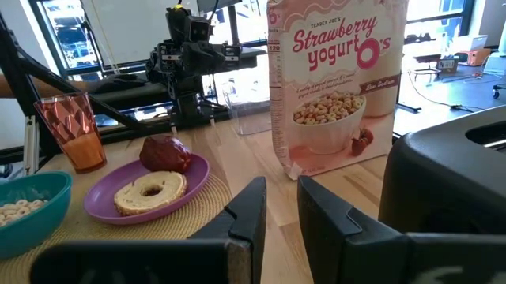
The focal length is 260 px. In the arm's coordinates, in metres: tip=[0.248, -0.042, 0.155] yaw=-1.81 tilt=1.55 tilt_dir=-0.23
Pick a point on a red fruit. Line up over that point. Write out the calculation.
Red fruit: pixel (164, 156)
Where the gripper would land: below the image
Error right in the image ≈ -0.186 m
Error up in the image ≈ 0.303 m
Image right, in the arm's axes = (cos(yaw), sin(yaw)) = (cos(-1.81), sin(-1.81)) = (-0.237, -0.972)
Image up, in the arm's axes = (-sin(yaw), cos(yaw)) = (0.972, -0.237)
Move = error right × image right + error up × image up = -0.186 × (-0.237, -0.972) + 0.303 × (0.972, -0.237) = (0.339, 0.109) m
Goal = tip + move = (0.248, -0.042) + (0.339, 0.109) = (0.587, 0.067) m
Distance to move = √(0.339² + 0.109²) = 0.356 m
Lined up before moving (within 0.02 m)? 0.356 ≥ 0.02, so no
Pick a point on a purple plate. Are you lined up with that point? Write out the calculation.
Purple plate: pixel (99, 199)
Where the gripper would land: below the image
Error right in the image ≈ -0.279 m
Error up in the image ≈ 0.243 m
Image right, in the arm's axes = (cos(yaw), sin(yaw)) = (cos(-1.81), sin(-1.81)) = (-0.237, -0.972)
Image up, in the arm's axes = (-sin(yaw), cos(yaw)) = (0.972, -0.237)
Move = error right × image right + error up × image up = -0.279 × (-0.237, -0.972) + 0.243 × (0.972, -0.237) = (0.302, 0.214) m
Goal = tip + move = (0.248, -0.042) + (0.302, 0.214) = (0.550, 0.172) m
Distance to move = √(0.302² + 0.214²) = 0.370 m
Lined up (within 0.02 m)? 0.370 ≥ 0.02, so no
